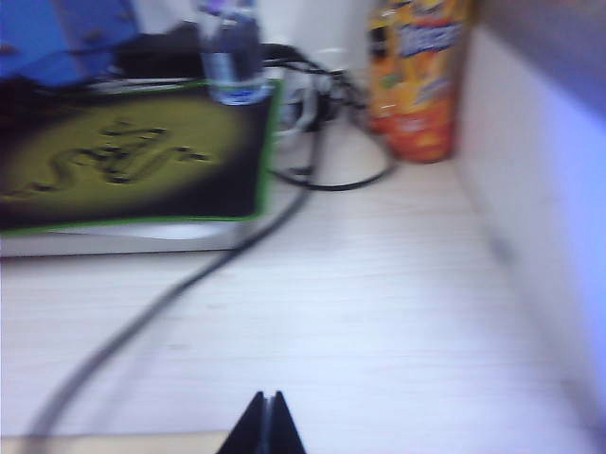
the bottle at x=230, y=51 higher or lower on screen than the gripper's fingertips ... higher
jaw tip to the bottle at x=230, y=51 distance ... 35.6 centimeters
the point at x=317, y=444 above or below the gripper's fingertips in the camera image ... below
